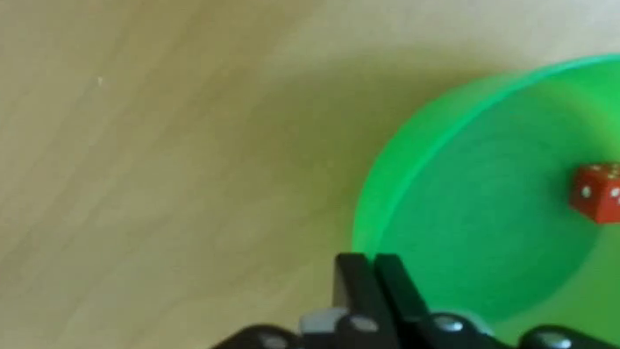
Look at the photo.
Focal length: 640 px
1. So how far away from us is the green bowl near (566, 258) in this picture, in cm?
22.4
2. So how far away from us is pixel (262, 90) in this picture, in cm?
20.2
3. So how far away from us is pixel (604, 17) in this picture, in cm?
21.1
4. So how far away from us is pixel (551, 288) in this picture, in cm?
22.7
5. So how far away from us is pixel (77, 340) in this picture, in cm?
21.7
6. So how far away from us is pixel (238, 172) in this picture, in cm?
20.8
